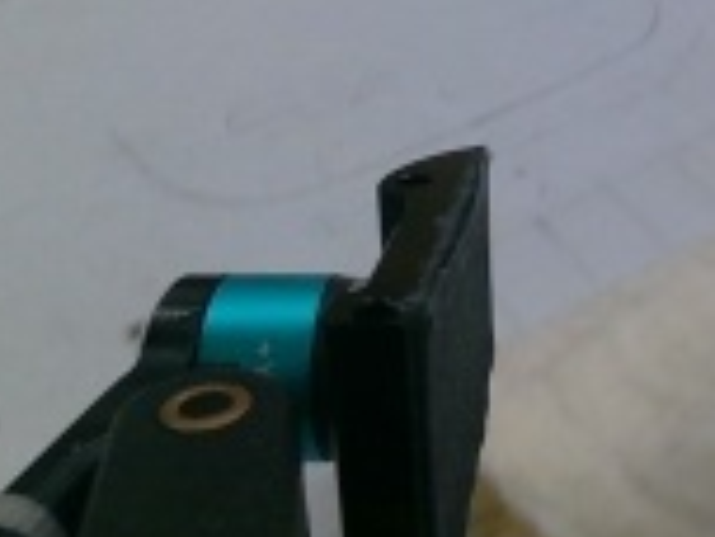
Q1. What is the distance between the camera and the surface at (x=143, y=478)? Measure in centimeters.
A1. 6.6 centimeters

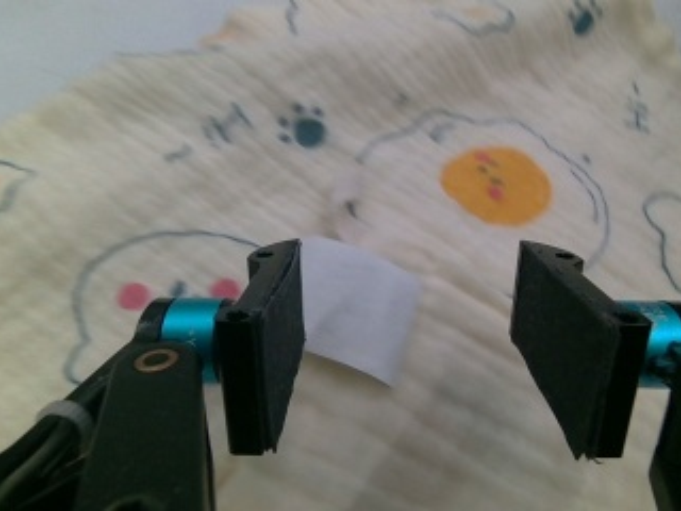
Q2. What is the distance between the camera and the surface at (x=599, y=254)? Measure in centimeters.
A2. 14.6 centimeters

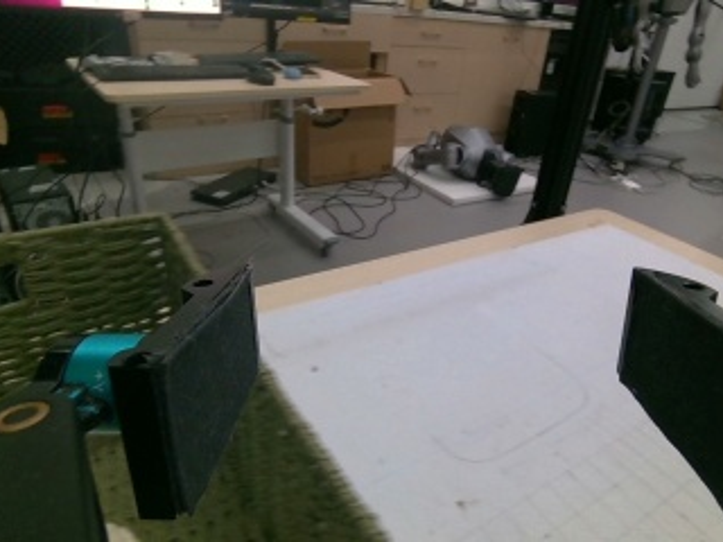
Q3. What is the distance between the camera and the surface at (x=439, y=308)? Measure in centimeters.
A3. 48.5 centimeters

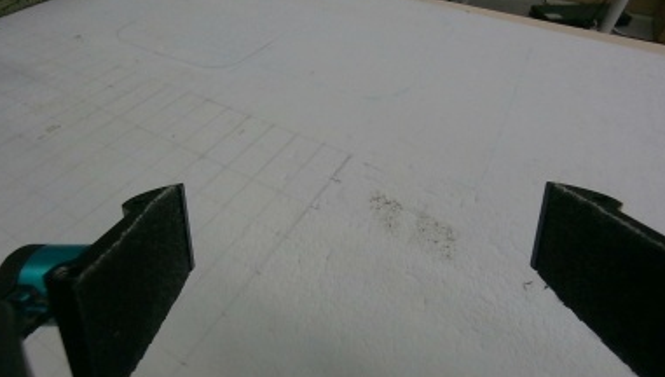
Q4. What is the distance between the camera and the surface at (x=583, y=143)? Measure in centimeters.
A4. 24.6 centimeters

